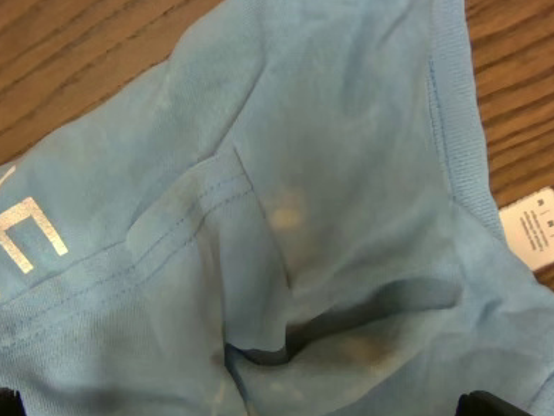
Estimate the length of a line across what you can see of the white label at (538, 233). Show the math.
Actual size ≈ 2.7 cm
Edges: (522, 198), (552, 263)
Size in the image = √((552 − 522)² + (263 − 198)²) = 72 px
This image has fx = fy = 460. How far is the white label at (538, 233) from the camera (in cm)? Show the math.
Distance from the camera = focal length × actual size / size in the image = 460 × 2.7 / 72 = 17.2 cm
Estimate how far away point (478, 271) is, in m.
0.163
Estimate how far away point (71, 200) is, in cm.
14.7
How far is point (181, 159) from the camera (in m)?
0.149
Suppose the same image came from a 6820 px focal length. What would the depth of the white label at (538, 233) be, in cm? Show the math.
Distance from the camera = focal length × actual size / size in the image = 6820 × 2.7 / 72 = 255.8 cm
